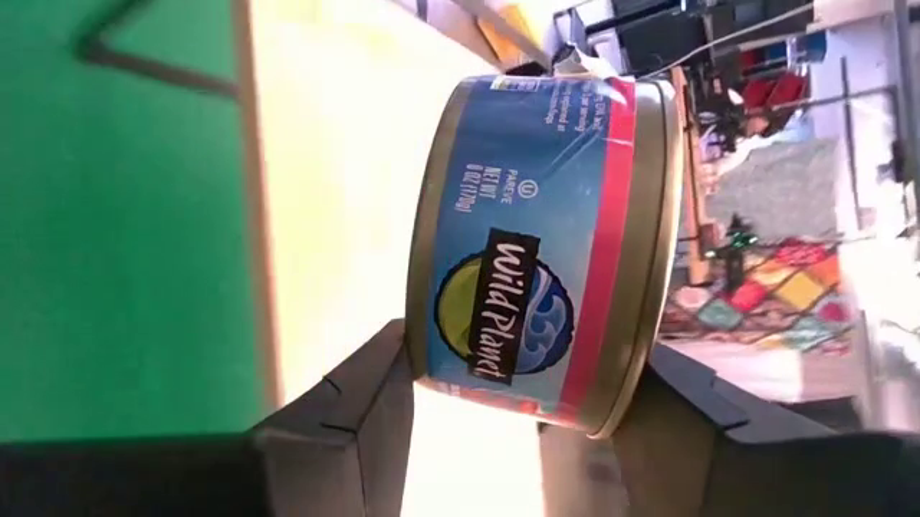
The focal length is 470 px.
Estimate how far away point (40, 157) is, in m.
0.23
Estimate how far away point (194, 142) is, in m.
0.29
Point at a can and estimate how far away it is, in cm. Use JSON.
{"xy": [544, 237], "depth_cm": 7.9}
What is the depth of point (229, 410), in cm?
30.2
